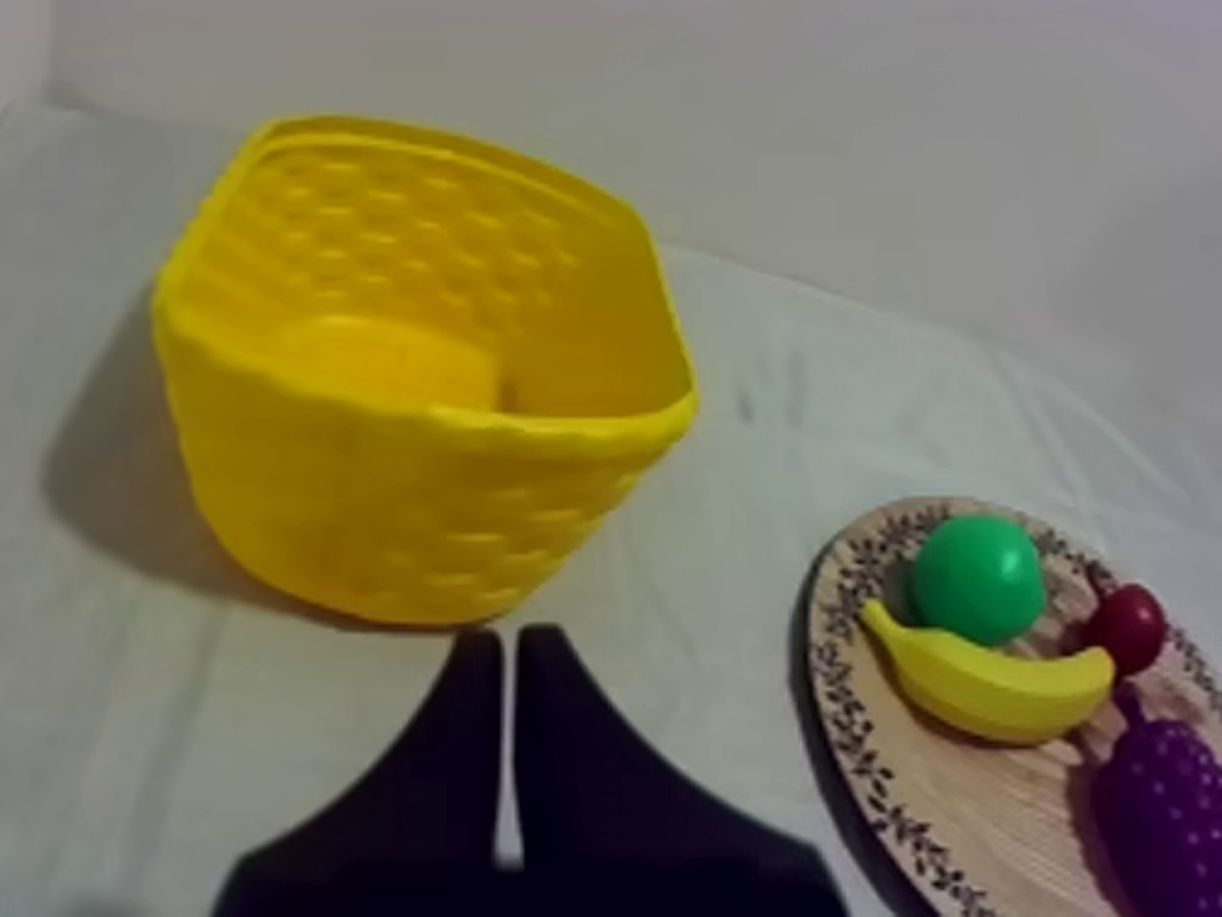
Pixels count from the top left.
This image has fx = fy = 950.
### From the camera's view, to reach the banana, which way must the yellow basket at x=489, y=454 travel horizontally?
right

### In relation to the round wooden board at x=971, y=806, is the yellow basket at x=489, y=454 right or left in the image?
left

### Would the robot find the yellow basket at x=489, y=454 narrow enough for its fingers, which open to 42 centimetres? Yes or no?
yes

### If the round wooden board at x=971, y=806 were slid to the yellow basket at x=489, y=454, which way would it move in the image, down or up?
up

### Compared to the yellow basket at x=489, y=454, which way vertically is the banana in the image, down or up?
down

